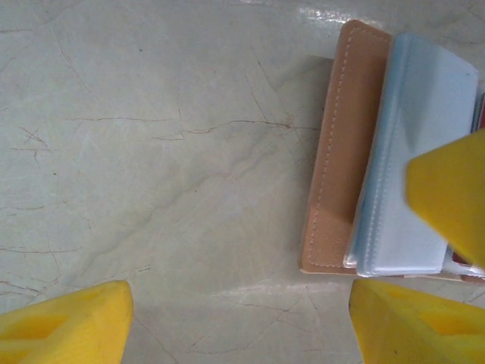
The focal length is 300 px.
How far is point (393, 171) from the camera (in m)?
0.117
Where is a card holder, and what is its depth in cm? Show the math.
Pixel: (362, 47)
Edge pixels: (326, 272), (364, 24)
Apparent size = sqrt((364 - 326)^2 + (272 - 24)^2) = 251 px
True size: about 10.2 cm
Distance = focal length * true size / apparent size = 300 * 10.2 / 251 = 12.2 cm
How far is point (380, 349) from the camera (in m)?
0.076
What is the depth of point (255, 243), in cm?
13.3
